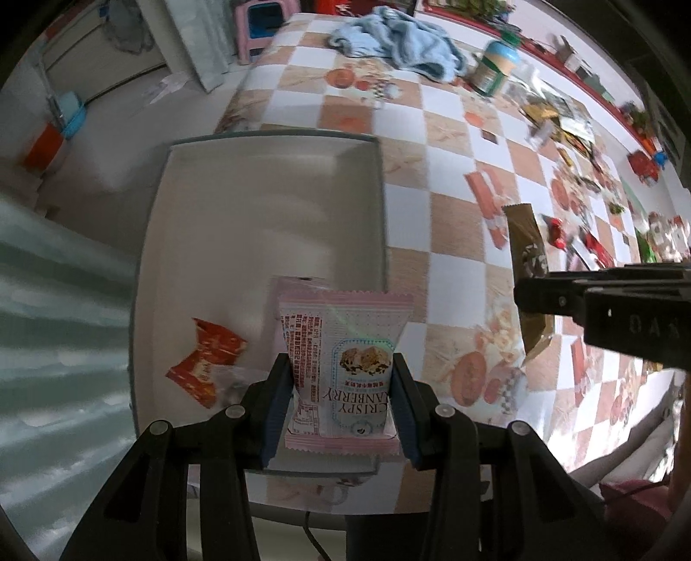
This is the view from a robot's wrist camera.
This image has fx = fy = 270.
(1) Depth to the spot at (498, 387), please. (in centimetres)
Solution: 22.3
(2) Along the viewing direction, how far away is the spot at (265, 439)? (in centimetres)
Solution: 6.8
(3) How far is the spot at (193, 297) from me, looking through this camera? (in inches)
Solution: 8.3
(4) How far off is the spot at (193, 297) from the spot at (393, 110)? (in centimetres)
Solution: 30.9
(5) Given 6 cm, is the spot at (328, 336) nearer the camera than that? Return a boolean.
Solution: False
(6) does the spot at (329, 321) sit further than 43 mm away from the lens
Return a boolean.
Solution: True
